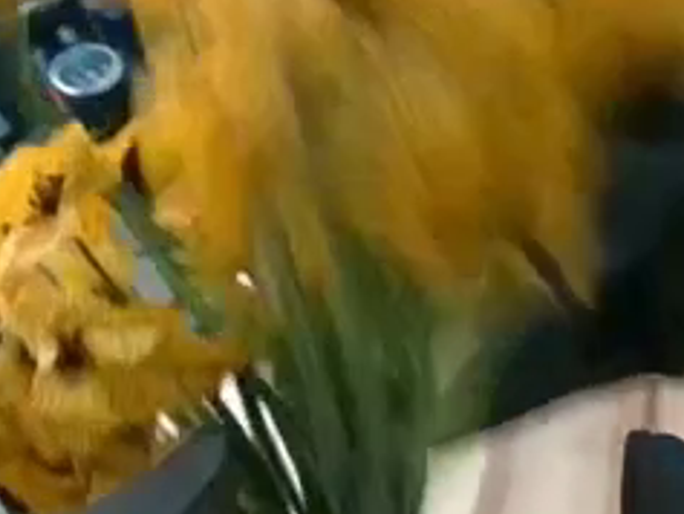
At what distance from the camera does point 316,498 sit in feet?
0.710

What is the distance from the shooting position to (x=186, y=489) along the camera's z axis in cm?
8.7

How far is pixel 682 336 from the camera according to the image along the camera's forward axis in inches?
8.01

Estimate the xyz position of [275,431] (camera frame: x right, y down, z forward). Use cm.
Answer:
(-1.5, 4.0, 21.4)

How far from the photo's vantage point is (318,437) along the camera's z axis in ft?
0.668

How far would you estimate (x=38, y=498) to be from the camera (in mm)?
197

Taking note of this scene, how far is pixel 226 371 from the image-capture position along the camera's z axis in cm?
19.7

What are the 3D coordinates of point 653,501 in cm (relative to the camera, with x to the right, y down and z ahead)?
(3.2, 2.5, 9.6)

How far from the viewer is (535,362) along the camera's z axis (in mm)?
195

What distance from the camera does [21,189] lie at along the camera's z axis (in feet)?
0.696

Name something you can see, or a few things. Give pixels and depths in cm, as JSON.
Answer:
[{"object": "stems", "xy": [327, 498], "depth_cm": 21.5}]

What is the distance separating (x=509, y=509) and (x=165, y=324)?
0.350m

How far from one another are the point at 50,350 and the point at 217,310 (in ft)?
0.113
